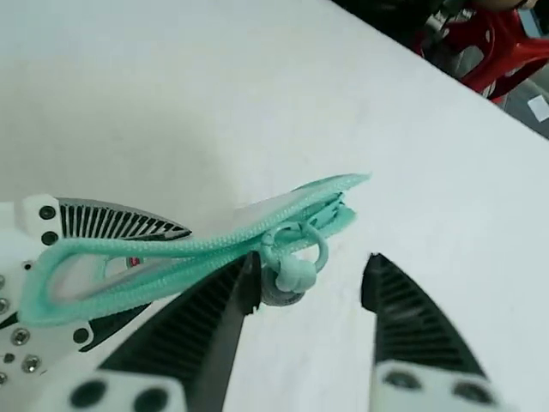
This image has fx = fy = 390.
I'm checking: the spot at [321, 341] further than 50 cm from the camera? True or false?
false
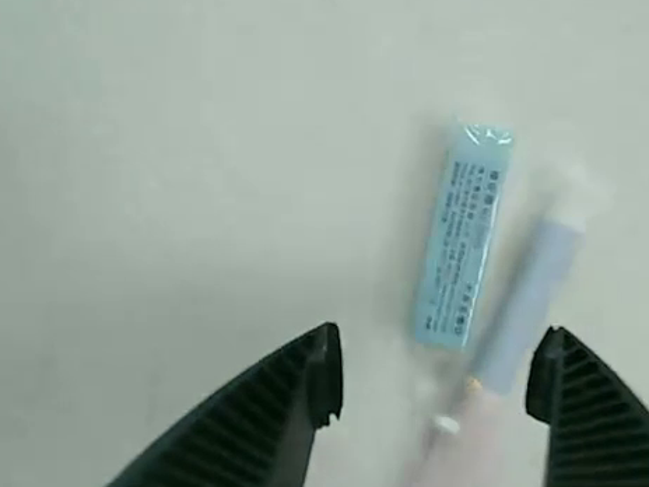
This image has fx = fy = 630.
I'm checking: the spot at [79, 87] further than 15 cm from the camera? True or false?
true
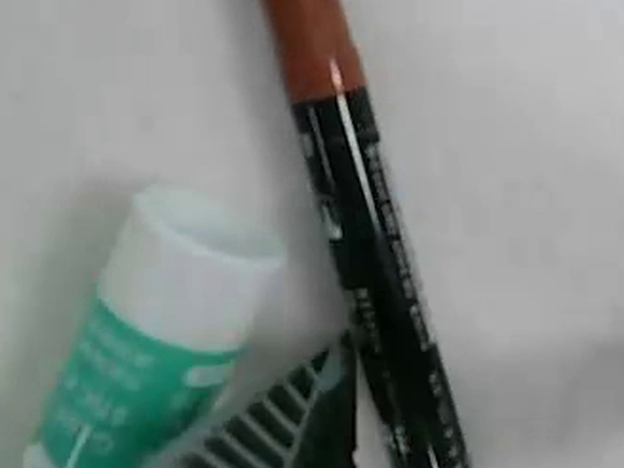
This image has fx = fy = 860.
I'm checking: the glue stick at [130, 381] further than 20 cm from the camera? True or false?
false
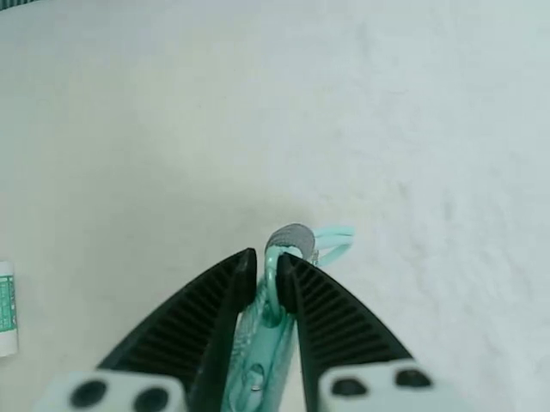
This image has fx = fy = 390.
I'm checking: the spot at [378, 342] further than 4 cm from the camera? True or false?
true
